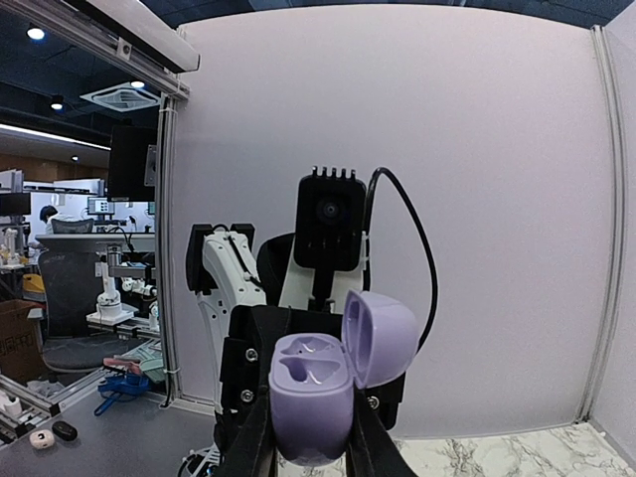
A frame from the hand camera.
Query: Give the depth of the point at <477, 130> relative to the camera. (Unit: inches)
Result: Approx. 23.8 in
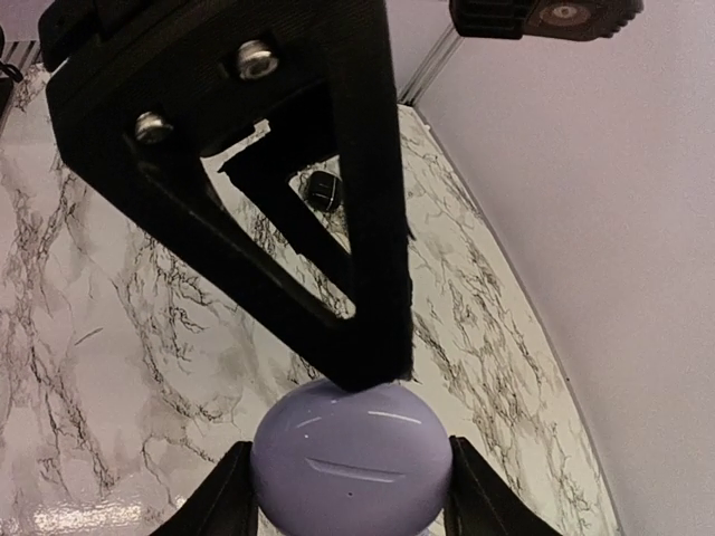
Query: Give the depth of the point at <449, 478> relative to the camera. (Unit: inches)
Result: Approx. 3.1 in
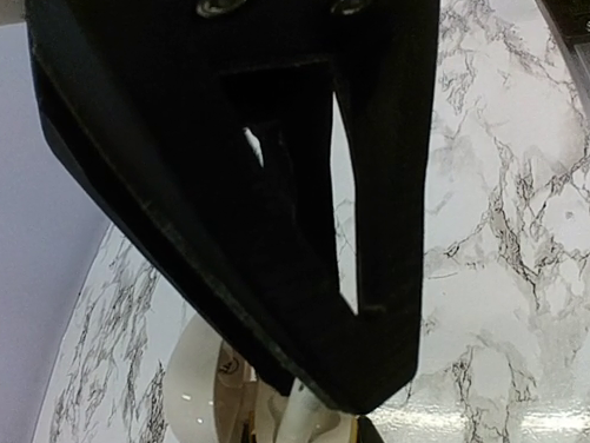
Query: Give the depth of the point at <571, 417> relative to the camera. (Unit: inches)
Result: Approx. 6.9 in
